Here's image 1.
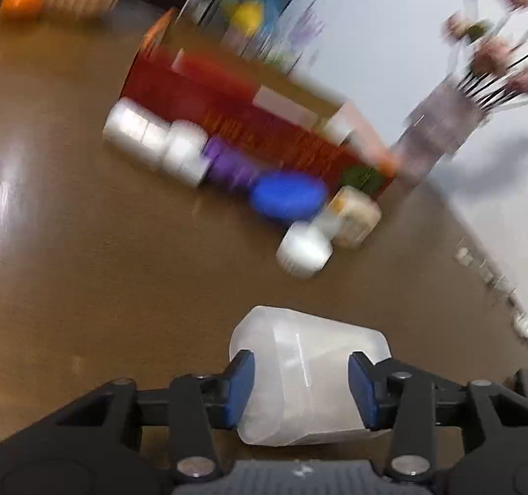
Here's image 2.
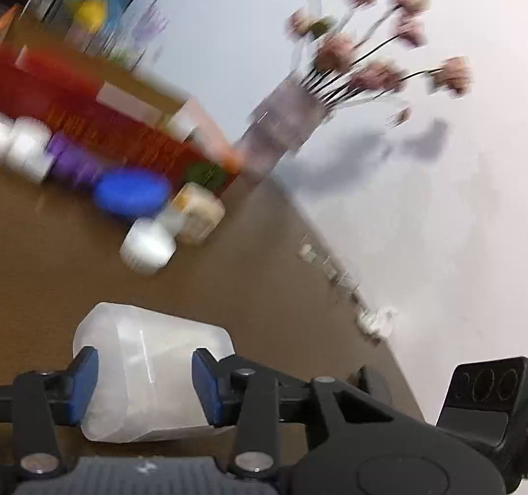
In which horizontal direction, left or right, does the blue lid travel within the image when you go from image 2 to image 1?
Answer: right
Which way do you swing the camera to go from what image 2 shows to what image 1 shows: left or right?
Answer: left
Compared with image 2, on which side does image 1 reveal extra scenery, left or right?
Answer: left
